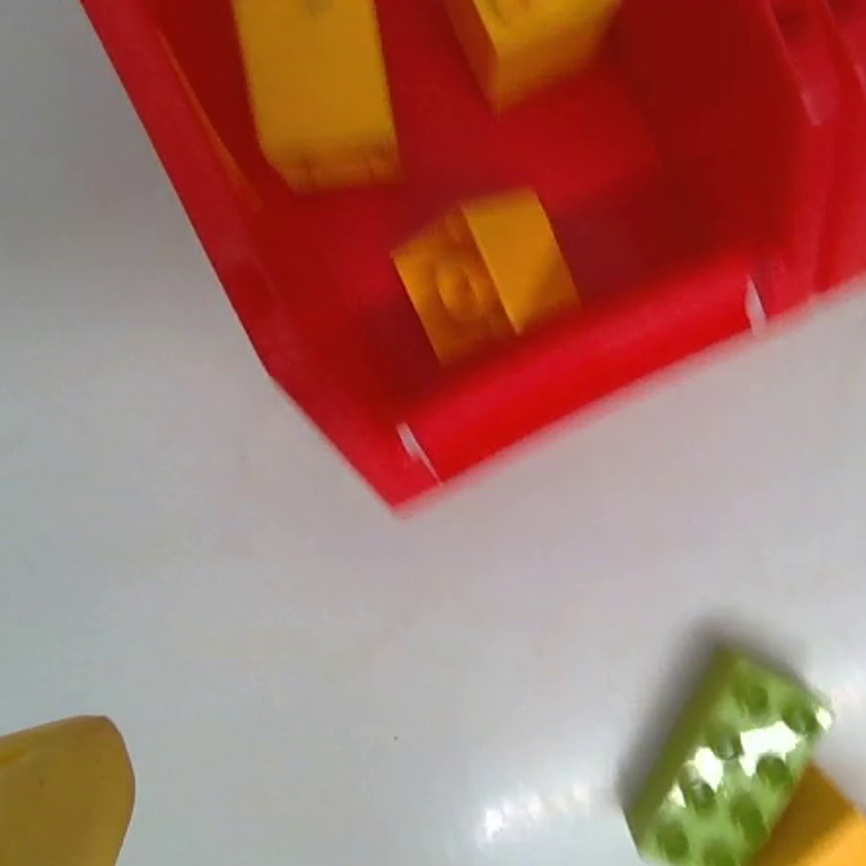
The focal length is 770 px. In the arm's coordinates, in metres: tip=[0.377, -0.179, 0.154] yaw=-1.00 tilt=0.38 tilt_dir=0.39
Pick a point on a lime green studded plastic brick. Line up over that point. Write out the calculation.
Lime green studded plastic brick: pixel (720, 788)
Where the gripper would land: (478, 555)
Error right in the image ~ 0.067 m
Error up in the image ~ -0.066 m
Image right, in the arm's axes = (cos(yaw), sin(yaw)) = (cos(-1.00), sin(-1.00)) = (0.540, -0.841)
Image up, in the arm's axes = (-sin(yaw), cos(yaw)) = (0.841, 0.540)
Move = error right * image right + error up * image up = 0.067 * (0.540, -0.841) + (-0.066) * (0.841, 0.540) = (-0.019, -0.092) m
Goal = tip + move = (0.377, -0.179) + (-0.019, -0.092) = (0.358, -0.271) m
Distance to move = sqrt((-0.019)**2 + (-0.092)**2) = 0.094 m
Lined up already (within 0.02 m)? 0.094 >= 0.02, so no
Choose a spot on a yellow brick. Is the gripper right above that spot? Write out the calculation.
Yellow brick: pixel (318, 93)
Where the gripper would land: (478, 555)
Error right in the image ~ -0.037 m
Error up in the image ~ 0.118 m
Image right, in the arm's axes = (cos(yaw), sin(yaw)) = (cos(-1.00), sin(-1.00)) = (0.540, -0.841)
Image up, in the arm's axes = (-sin(yaw), cos(yaw)) = (0.841, 0.540)
Move = error right * image right + error up * image up = -0.037 * (0.540, -0.841) + 0.118 * (0.841, 0.540) = (0.079, 0.095) m
Goal = tip + move = (0.377, -0.179) + (0.079, 0.095) = (0.456, -0.084) m
Distance to move = sqrt(0.079**2 + 0.095**2) = 0.124 m
Lined up (within 0.02 m)? 0.124 >= 0.02, so no
